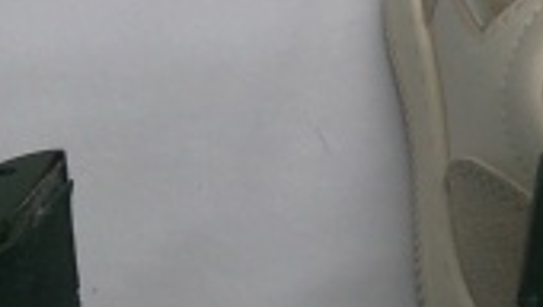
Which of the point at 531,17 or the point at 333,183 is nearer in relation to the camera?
the point at 531,17

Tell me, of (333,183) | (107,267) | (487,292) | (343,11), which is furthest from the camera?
(343,11)

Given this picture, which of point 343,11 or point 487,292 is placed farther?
point 343,11

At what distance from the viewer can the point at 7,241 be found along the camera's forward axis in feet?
0.267

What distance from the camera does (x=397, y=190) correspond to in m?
0.164

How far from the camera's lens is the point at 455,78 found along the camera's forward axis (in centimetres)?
13.3

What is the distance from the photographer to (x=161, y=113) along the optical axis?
163 mm

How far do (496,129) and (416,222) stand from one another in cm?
4.7

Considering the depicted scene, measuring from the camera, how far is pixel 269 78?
174 mm

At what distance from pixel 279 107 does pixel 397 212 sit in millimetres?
38

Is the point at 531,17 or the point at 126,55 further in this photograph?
the point at 126,55

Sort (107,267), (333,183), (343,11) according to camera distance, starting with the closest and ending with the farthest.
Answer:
1. (107,267)
2. (333,183)
3. (343,11)

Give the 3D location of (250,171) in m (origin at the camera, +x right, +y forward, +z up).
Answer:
(-0.005, 0.159, -0.004)

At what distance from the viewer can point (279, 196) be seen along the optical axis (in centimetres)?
15.7

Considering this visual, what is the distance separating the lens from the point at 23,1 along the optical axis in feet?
0.566

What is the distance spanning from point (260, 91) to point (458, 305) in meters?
0.074

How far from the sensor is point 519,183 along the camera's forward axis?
10.3 cm

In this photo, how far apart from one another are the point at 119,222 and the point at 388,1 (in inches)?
3.69

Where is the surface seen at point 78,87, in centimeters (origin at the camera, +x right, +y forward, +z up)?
(-4.5, 16.2, 1.5)

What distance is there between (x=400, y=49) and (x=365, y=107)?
0.054 feet

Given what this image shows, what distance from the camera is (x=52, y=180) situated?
0.097m

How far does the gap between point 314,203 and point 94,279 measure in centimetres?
5.2

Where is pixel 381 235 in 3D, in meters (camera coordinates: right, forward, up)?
(0.025, 0.157, -0.019)
